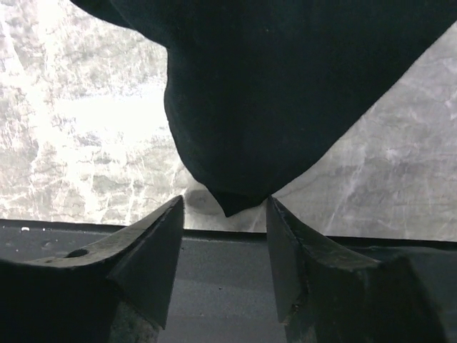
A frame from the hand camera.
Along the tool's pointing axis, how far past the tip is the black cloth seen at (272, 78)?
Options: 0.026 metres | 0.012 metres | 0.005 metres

0.026 metres

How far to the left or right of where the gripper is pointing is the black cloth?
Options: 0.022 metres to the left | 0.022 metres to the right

0.022 metres to the right

